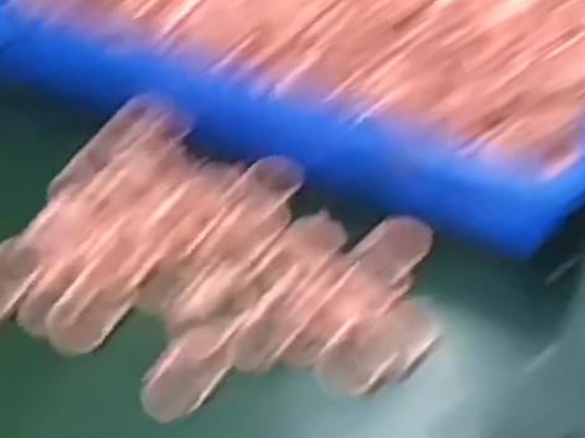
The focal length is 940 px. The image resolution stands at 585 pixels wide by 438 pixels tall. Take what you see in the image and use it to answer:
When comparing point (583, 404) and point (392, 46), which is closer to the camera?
point (583, 404)

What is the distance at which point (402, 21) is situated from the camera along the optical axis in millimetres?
464

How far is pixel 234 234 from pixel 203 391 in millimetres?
84

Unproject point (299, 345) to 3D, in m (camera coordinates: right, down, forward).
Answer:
(0.003, 0.056, 0.419)

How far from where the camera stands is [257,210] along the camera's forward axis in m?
0.471

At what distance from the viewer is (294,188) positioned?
475mm

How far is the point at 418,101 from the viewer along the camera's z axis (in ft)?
1.525

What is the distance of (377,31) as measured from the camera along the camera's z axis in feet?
1.533

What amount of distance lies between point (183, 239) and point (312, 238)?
0.063 meters

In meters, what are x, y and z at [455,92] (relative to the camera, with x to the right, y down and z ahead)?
(0.081, -0.063, 0.463)

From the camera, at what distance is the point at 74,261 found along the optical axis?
452 millimetres

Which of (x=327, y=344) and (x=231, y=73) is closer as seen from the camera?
(x=327, y=344)

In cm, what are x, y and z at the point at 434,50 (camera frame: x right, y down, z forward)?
(7.0, -8.3, 46.1)

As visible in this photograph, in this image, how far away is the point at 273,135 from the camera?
0.482 metres

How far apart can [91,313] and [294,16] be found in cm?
17.7

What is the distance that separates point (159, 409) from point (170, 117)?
15.8 cm

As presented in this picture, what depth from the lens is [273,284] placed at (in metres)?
0.443

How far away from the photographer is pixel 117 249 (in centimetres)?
45.5

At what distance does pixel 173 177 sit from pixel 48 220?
0.209 feet

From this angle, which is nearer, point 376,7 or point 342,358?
point 342,358

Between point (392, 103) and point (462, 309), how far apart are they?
0.354 feet
